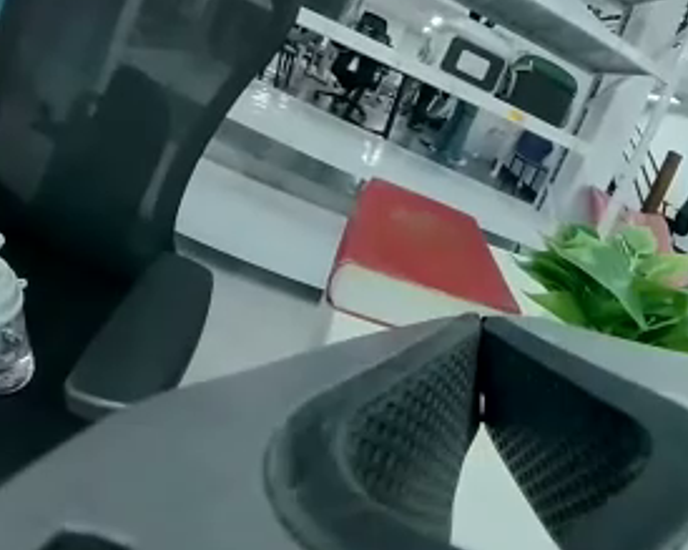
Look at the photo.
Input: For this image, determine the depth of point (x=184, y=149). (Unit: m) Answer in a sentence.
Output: The distance between the lens and point (x=184, y=149) is 0.552 m.
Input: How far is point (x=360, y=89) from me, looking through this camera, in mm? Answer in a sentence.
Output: From the lens, point (x=360, y=89) is about 3440 mm away.
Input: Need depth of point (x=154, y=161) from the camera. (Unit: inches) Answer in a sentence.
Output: The distance from the camera to point (x=154, y=161) is 21.6 in.
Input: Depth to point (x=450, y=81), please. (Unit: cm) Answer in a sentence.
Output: From the lens, point (x=450, y=81) is about 107.3 cm away.
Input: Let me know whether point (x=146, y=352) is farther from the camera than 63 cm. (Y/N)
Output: N
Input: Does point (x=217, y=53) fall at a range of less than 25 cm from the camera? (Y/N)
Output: N
